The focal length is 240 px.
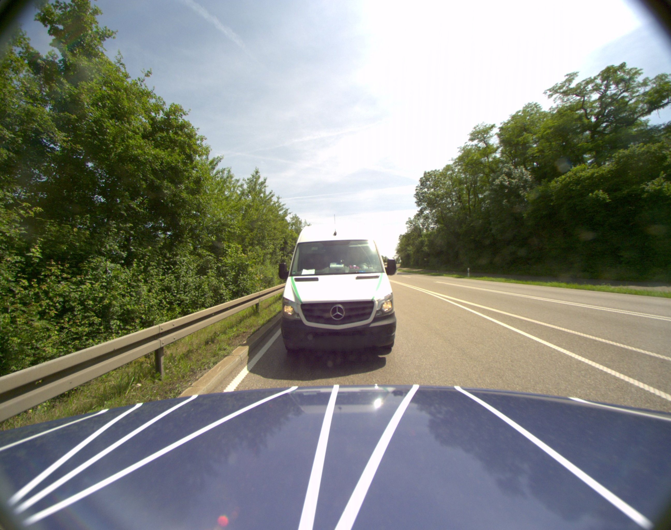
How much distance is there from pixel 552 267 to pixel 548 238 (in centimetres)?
296

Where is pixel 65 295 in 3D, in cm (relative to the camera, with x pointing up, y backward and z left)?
(-49, -413, 476)

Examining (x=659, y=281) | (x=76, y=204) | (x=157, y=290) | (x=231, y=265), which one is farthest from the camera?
(x=659, y=281)

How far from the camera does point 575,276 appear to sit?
19172 mm

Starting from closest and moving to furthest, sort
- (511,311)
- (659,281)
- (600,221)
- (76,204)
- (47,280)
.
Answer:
1. (47,280)
2. (76,204)
3. (511,311)
4. (659,281)
5. (600,221)

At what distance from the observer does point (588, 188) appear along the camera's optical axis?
17.6m

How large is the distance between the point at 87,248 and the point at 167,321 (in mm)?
2483

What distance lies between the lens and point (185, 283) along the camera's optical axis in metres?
7.32

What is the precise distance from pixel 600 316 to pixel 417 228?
63.1 meters

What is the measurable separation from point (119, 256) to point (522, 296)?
14505 millimetres

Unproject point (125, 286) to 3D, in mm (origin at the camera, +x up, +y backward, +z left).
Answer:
(-428, -5309, 4749)

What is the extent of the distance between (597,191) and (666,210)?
15.3 ft

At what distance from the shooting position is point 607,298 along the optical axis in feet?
30.2

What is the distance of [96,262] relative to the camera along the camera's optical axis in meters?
5.07

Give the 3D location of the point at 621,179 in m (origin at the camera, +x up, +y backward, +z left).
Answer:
(6.28, -16.79, -20.31)

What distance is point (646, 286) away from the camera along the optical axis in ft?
42.6

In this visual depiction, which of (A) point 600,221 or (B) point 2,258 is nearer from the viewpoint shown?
(B) point 2,258

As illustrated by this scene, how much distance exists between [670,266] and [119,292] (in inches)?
1075

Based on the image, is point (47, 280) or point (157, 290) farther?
point (157, 290)

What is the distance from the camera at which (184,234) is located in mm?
8489

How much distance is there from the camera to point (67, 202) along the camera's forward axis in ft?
15.5

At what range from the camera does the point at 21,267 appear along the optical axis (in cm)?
380
